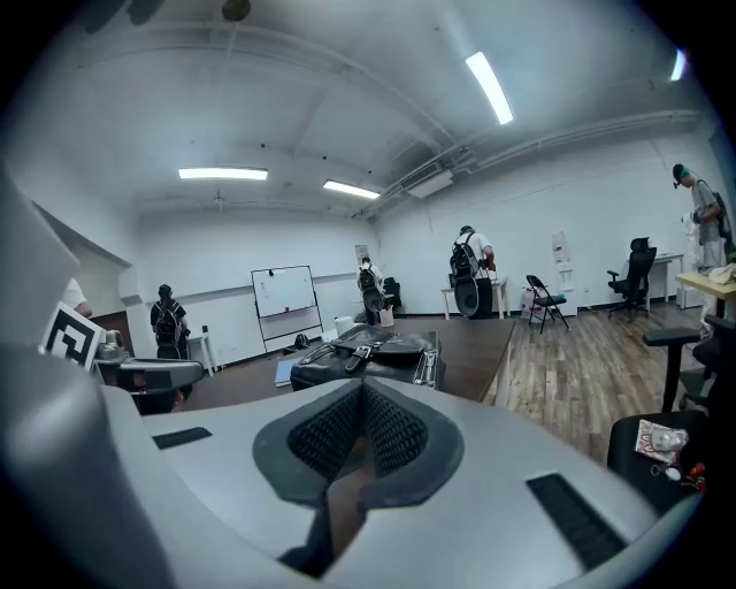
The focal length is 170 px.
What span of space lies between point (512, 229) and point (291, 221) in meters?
4.681

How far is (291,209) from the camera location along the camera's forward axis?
373.5cm

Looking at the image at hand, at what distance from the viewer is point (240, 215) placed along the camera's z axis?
301.8 centimetres

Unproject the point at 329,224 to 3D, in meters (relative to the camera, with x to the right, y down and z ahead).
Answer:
(-0.967, -1.761, 4.353)

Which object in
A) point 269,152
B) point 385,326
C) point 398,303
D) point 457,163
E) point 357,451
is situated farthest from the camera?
point 398,303

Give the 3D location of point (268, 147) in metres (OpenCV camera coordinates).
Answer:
(-1.548, -2.285, 2.070)

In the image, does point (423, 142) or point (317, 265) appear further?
point (317, 265)

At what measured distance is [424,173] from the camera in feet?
9.679

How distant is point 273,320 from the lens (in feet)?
10.644

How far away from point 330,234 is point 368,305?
223.7 centimetres

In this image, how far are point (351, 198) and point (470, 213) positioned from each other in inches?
113.07

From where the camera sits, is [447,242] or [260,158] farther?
[447,242]

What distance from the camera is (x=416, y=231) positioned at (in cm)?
430.1

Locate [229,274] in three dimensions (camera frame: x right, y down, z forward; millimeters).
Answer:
(-2649, -339, 2857)

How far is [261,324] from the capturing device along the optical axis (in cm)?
309.9

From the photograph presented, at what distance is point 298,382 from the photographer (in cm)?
27.7

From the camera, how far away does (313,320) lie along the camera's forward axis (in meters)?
3.783

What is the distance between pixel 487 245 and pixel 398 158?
102.95 inches

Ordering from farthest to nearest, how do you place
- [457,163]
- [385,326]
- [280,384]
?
[457,163]
[385,326]
[280,384]

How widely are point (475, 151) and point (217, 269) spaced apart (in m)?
5.444

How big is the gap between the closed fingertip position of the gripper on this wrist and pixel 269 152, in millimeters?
3477

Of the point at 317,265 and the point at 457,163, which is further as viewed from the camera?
the point at 317,265

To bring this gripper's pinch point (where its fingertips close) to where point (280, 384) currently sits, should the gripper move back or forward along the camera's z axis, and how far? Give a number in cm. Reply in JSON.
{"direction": "forward", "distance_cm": 39.7}

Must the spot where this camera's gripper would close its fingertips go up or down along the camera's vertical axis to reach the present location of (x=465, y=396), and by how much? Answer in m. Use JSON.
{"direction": "down", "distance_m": 0.176}

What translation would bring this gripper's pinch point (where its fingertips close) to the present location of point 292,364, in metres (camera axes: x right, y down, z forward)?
(-0.299, 0.248, 0.556)

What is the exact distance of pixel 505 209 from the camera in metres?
2.659

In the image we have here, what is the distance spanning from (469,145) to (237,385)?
403.8 cm
